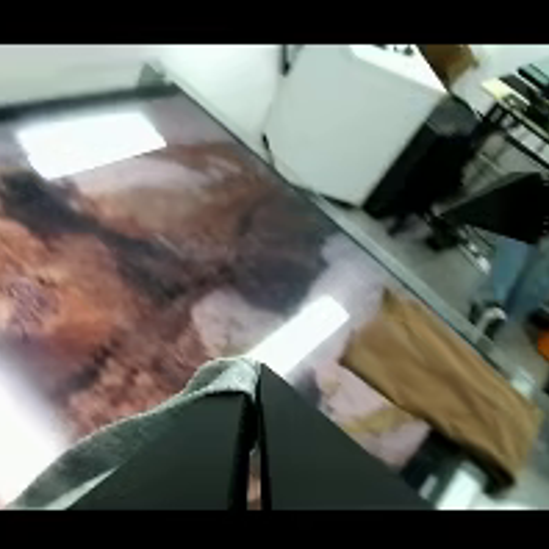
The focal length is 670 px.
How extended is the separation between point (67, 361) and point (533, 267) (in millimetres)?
2378

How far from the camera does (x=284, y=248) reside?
1.11 meters

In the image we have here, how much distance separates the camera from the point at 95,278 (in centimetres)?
85.0

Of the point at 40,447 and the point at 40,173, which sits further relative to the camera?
the point at 40,173

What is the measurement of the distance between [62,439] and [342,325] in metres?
0.50

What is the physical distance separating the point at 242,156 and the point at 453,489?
0.69m

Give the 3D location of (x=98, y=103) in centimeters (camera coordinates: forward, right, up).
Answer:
(113.9, -30.2, 29.3)

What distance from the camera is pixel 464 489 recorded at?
0.93 meters

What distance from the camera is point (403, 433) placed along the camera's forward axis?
942mm

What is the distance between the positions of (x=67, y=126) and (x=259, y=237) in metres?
0.35

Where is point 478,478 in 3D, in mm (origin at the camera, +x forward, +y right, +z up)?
(959, 292, -292)

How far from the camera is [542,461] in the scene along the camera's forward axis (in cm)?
106.1

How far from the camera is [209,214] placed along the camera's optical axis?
1068 mm

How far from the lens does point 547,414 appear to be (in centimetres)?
115.7

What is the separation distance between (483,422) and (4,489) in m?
0.69

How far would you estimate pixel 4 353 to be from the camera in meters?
0.71

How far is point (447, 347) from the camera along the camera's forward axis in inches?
42.68

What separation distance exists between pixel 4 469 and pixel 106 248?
0.36m

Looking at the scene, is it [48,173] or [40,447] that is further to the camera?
[48,173]

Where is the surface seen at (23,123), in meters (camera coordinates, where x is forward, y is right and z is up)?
(1.005, -0.382, 0.230)

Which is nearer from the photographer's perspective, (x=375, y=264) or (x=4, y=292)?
(x=4, y=292)
